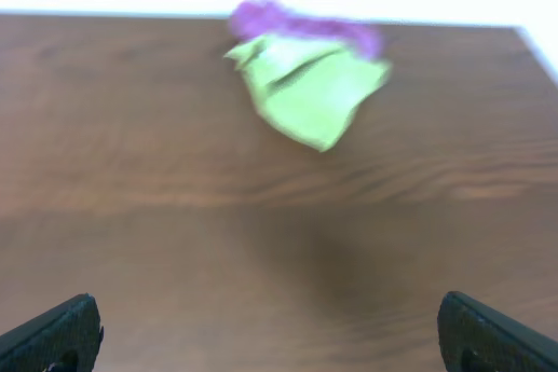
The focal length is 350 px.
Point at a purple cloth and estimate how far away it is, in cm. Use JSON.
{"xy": [260, 17], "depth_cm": 50.2}
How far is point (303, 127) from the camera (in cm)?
43.0
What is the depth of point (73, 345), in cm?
8.4
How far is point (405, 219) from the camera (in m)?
0.40
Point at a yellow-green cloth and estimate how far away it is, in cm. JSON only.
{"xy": [305, 101], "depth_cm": 43.3}
